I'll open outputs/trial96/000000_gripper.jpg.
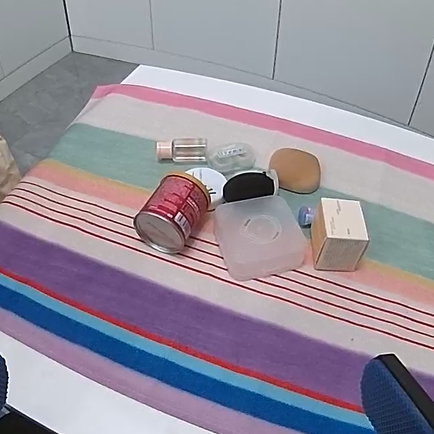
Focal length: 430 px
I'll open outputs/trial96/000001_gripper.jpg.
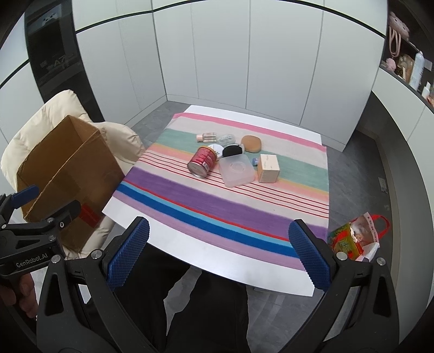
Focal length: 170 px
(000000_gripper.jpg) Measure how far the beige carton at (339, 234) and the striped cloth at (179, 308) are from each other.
Around 0.164 m.
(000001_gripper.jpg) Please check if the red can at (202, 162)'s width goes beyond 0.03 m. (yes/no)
yes
